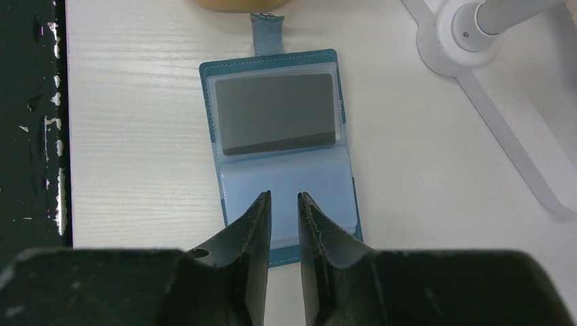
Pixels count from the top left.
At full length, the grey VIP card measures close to 9 cm.
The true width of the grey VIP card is 5 cm.
